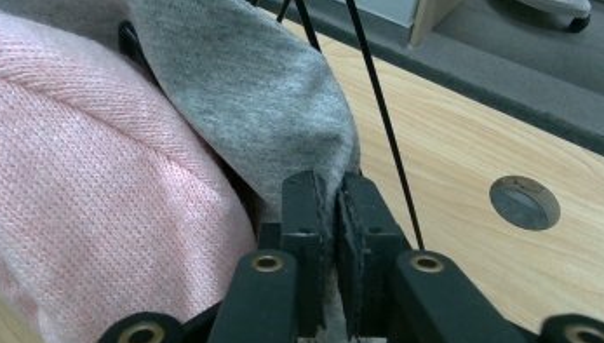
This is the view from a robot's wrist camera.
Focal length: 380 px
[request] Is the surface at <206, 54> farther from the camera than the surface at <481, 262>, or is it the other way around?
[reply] surface at <481, 262>
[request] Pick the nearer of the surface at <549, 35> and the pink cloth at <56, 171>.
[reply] pink cloth at <56, 171>
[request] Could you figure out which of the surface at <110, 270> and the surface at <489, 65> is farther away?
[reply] surface at <489, 65>
